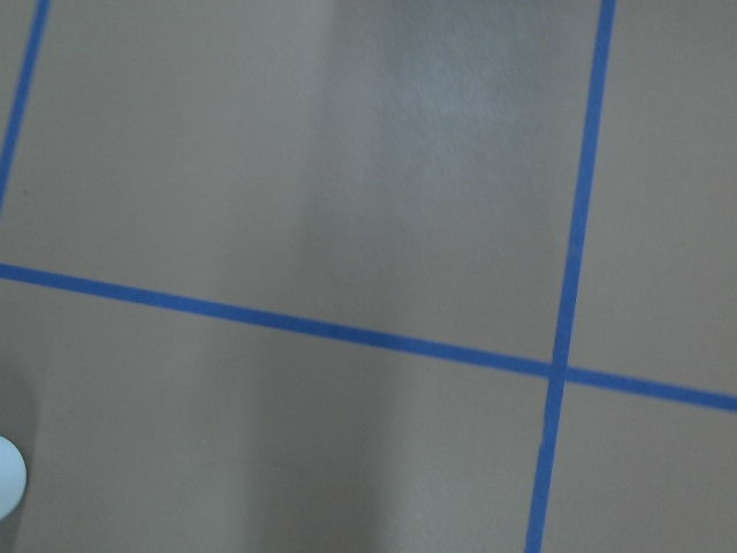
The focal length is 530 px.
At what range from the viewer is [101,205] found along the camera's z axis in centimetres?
37.1

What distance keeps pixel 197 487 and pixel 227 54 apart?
298 millimetres

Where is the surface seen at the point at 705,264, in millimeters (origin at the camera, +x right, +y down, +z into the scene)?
(221, -7, 348)

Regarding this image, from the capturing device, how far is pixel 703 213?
351mm

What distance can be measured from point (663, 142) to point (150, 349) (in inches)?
14.71

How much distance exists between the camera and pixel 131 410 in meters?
0.356

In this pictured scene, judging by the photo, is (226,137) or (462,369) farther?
(226,137)

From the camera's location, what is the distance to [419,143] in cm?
36.4

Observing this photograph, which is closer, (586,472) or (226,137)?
(586,472)

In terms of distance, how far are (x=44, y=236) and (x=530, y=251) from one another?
33.5 centimetres

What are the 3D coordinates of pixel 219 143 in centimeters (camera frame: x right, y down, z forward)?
(-10.4, -9.2, 37.1)

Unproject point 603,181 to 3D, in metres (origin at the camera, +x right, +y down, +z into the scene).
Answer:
(0.158, -0.063, 0.356)

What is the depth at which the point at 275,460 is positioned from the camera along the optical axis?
34.9 centimetres

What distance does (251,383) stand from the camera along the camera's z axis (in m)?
0.354

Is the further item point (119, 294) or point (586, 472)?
point (119, 294)

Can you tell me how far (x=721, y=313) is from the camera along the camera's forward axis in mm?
345

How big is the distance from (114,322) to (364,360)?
17.3 cm

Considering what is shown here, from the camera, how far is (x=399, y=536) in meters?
0.341

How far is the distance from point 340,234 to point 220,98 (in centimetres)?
13.0

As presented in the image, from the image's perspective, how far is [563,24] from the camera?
0.367m

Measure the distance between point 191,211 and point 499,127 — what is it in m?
0.219
